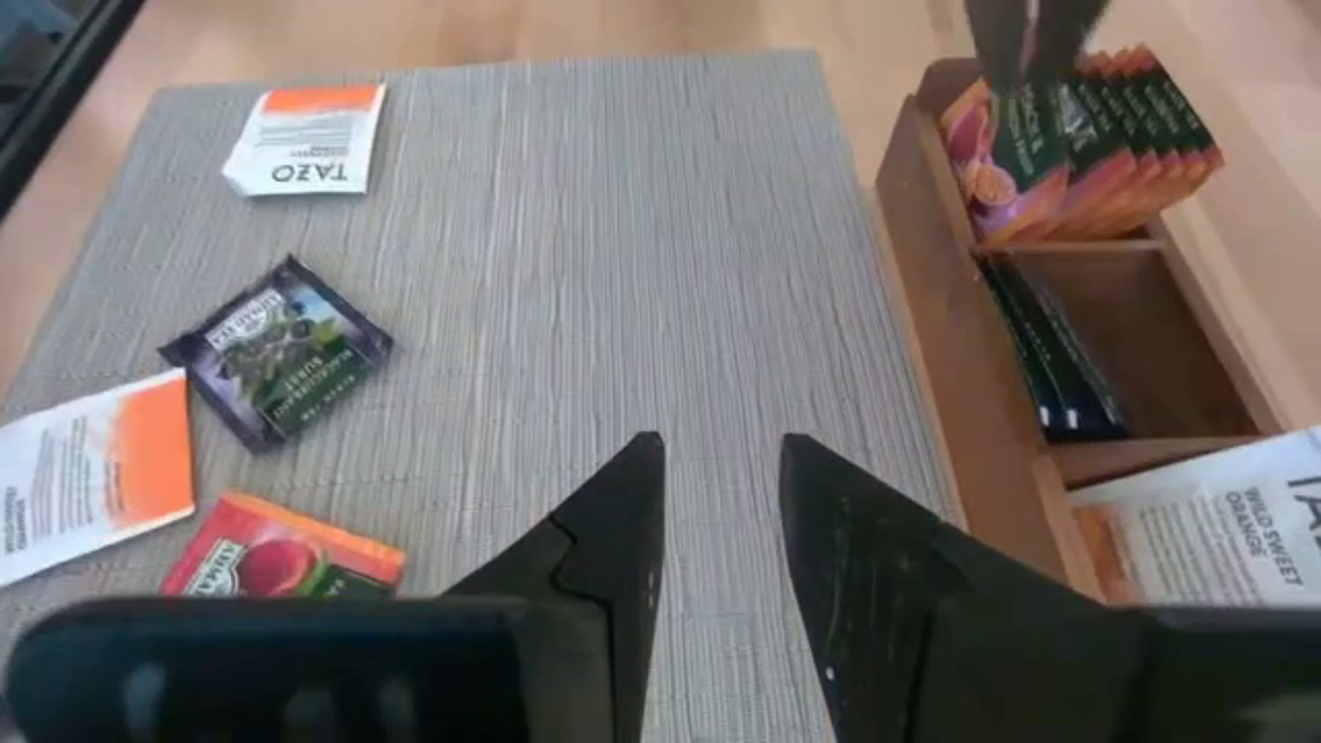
**If you covered the half of the photo that doesn't show the wooden tray at (1121, 281), which half would stay visible, right or left?
(a) left
(b) right**
b

**If the image is split into two equal columns numbered 0 and 1 from the left, which holds the dark sachet at (285, 347), column 0 or column 1?
(a) column 0
(b) column 1**
a

